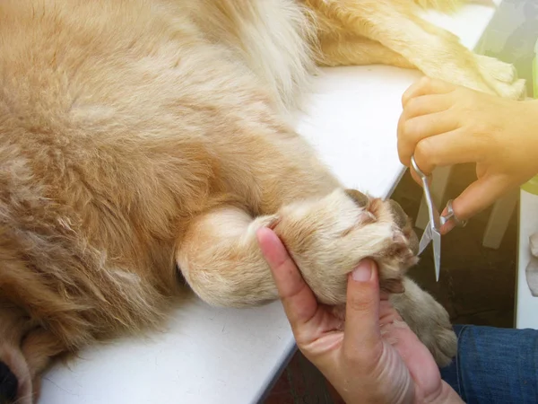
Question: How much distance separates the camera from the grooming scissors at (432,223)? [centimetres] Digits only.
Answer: 59.1

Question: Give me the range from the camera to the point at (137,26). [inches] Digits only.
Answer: 24.7

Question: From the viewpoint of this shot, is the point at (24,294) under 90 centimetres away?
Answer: yes

